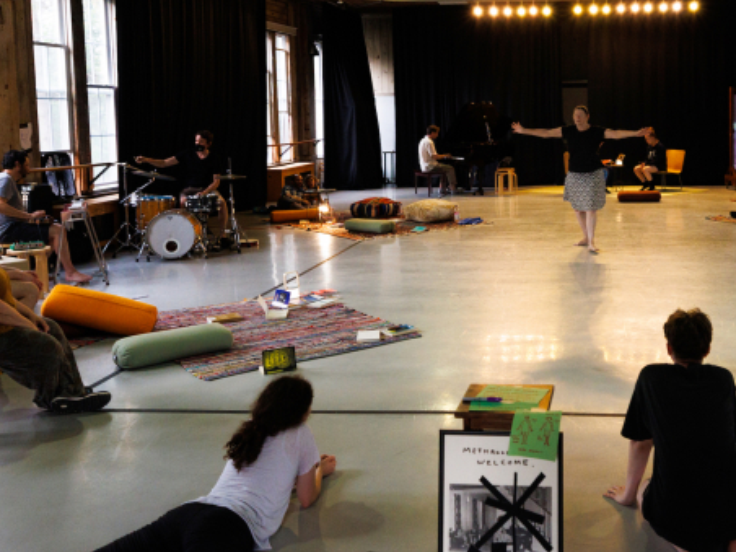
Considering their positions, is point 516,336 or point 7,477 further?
point 516,336

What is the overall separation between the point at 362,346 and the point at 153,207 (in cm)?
533

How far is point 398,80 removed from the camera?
18.3 m

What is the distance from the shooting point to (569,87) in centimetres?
1744

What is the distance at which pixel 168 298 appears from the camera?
7623mm

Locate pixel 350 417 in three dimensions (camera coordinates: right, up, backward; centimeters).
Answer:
(-5, -68, -440)

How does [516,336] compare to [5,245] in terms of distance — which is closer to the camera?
[516,336]

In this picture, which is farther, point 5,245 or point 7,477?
point 5,245

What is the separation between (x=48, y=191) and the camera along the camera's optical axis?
27.1 feet

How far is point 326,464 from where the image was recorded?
11.9 feet

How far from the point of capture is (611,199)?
14.7 m

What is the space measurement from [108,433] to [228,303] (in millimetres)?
2845

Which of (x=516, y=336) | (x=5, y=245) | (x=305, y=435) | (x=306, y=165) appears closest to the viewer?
(x=305, y=435)

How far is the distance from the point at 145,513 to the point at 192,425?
0.97 metres

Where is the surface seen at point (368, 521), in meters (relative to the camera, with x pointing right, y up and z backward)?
(0.03, -0.89, -3.28)

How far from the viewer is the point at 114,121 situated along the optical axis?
11175mm

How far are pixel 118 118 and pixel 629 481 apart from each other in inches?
363

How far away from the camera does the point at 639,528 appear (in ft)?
9.94

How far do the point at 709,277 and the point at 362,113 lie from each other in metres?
12.0

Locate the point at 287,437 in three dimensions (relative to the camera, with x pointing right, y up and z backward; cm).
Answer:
(-25, -55, -314)

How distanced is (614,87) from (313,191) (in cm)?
732

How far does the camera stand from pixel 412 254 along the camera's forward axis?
30.8ft

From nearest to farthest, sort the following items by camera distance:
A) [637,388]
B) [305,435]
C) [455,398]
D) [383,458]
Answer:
1. [637,388]
2. [305,435]
3. [383,458]
4. [455,398]
